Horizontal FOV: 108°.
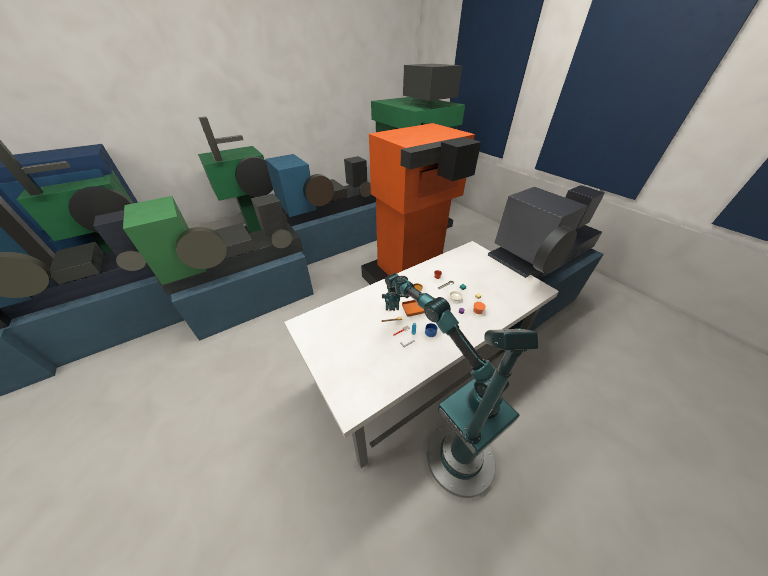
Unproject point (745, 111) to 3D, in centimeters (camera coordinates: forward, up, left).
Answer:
(230.6, 146.4, -299.9)

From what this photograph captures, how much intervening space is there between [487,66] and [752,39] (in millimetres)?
2514

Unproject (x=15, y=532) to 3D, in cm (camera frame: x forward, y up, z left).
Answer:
(172.2, -151.5, 228.4)

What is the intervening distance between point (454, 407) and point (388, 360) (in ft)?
1.50

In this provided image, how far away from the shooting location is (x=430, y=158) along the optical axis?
7.064 feet

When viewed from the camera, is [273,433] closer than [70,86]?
Yes

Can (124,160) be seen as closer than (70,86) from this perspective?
No

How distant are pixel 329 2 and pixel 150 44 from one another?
7.526 feet

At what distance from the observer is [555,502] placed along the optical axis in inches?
71.84

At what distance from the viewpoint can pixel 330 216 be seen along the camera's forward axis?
368.2 cm

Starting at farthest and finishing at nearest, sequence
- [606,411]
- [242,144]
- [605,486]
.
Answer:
[242,144], [606,411], [605,486]

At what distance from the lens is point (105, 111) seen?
125.57 inches

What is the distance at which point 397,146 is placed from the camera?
2196mm

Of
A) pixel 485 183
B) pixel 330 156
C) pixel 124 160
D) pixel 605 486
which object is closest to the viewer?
pixel 605 486

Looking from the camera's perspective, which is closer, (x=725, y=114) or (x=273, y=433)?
(x=273, y=433)

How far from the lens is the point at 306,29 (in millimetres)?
3789

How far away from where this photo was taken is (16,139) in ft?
9.68

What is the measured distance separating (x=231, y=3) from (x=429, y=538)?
5.54 meters

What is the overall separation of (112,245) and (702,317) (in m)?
5.89

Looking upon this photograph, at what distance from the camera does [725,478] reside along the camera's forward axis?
1.92 m

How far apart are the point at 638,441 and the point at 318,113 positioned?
5468 mm

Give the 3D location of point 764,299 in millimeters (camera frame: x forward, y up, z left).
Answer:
(2557, -106, -3502)

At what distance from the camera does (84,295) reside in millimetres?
2512
